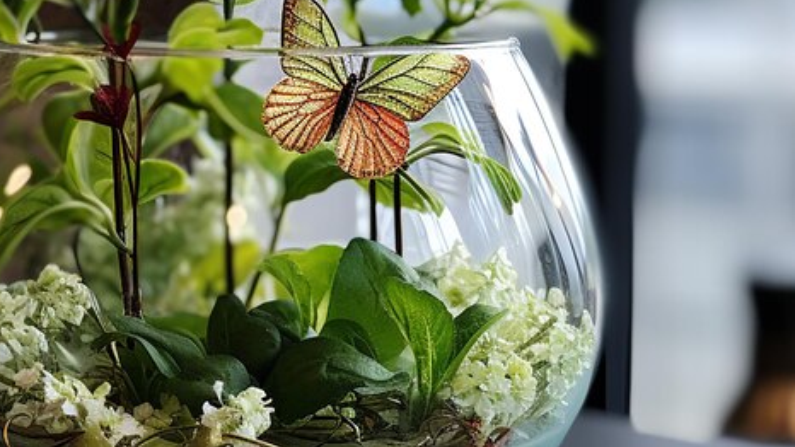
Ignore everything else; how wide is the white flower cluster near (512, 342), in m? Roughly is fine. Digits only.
0.06

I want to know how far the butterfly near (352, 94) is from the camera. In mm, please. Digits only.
673

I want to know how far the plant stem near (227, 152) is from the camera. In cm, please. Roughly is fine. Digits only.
80

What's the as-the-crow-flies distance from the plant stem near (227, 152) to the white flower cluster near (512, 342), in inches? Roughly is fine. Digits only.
6

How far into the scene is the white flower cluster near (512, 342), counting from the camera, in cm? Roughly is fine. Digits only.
70

